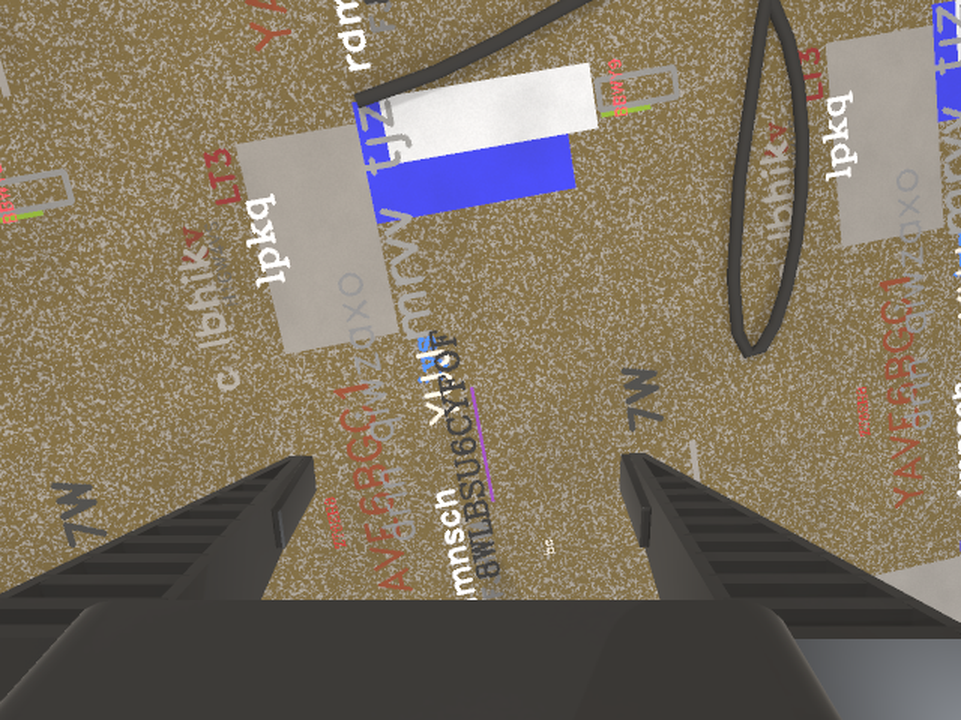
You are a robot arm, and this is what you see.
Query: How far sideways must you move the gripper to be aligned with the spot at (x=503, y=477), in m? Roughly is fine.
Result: 0.01 right
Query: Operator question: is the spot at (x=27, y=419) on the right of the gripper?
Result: No
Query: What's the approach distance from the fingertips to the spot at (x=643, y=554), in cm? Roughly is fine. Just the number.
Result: 11
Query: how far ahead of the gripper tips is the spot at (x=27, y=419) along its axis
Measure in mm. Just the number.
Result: 83
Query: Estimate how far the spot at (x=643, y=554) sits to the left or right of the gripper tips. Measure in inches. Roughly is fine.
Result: 3 right
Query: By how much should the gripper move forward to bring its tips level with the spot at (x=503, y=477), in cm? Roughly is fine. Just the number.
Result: 10
